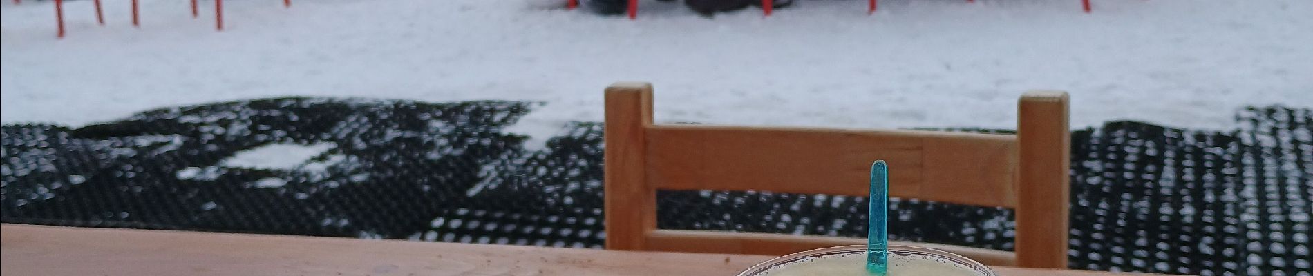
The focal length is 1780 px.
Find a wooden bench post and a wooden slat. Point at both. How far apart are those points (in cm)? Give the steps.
Wooden bench post: at (1043, 181), depth ≈ 161.5 cm
Wooden slat: at (835, 161), depth ≈ 170.6 cm
Gap across the image ≈ 18.0 cm
Depth gap = 170.6 - 161.5 = 9.1 cm
Straight-line distance = sqrt(gap across the image^2 + depth gap^2) = sqrt(18.0^2 + 9.1^2) = 20.2 cm
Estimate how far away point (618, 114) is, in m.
1.733
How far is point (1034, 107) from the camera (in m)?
1.586
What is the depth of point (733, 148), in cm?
173.9
